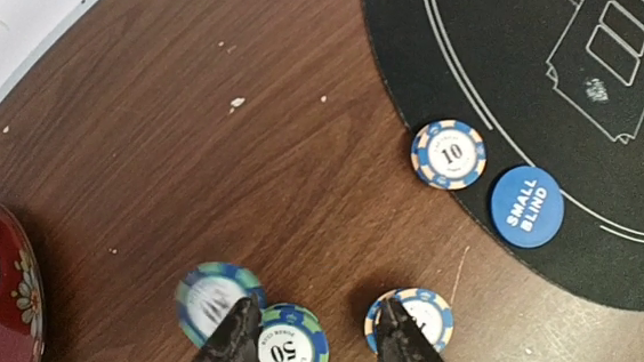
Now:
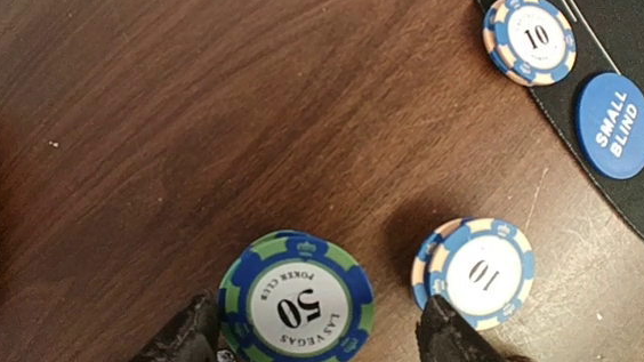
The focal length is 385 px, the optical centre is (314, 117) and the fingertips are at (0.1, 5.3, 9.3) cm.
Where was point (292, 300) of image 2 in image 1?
[279, 346]
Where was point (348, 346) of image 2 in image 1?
out of view
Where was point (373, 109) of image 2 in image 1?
[335, 219]
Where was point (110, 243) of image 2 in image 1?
[161, 319]
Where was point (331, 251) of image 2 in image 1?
[306, 320]
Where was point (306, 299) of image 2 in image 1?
[288, 347]
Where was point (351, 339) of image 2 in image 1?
out of view
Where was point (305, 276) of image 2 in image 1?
[289, 334]
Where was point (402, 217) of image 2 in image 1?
[360, 290]
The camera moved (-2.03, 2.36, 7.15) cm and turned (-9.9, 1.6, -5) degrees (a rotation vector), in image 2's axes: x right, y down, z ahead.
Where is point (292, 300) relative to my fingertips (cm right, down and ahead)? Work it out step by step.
Match in image 1: (279, 346)
Lens distortion: too large to triangulate
Depth by eye ≈ 8.8 cm
Right of the camera ≈ -0.5 cm
Down from the camera ≈ 4.5 cm
Offset = (right, down, depth) - fingertips = (-0.5, 4.5, 8.8) - (0.1, 5.3, 9.3) = (-0.6, -0.8, -0.5) cm
Between the fingers? yes
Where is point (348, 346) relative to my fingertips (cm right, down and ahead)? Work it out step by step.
Match in image 1: out of view, so can't triangulate
Depth by eye ≈ 8.4 cm
Right of the camera ≈ 0.9 cm
Down from the camera ≈ 5.7 cm
Offset = (right, down, depth) - fingertips = (0.9, 5.7, 8.4) - (0.1, 5.3, 9.3) = (0.8, 0.4, -0.9) cm
Between the fingers? yes
